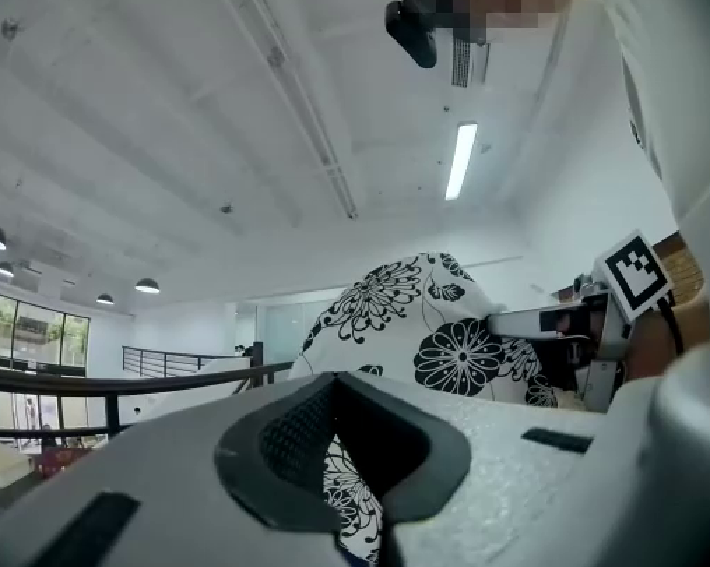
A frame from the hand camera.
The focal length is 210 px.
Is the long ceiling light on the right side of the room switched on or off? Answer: The long ceiling light is switched on.
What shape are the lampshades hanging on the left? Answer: Rounded domes
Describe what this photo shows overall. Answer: This is a wide, low-angle view of a bright indoor space with a high white ceiling, seen past a gripper in the foreground. A white cloth with a black floral pattern is in the middle, with a device carrying a black and white square marker to its right. On the left there are dark railings, hanging lamps and tall windows.
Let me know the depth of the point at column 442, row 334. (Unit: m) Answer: 0.23 m.
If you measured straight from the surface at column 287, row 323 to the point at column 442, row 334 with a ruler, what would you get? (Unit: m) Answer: 5.98 m.
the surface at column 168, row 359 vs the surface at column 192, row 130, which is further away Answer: The surface at column 168, row 359.
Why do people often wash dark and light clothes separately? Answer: Dye from dark clothes can run in the wash and stain the lighter ones.
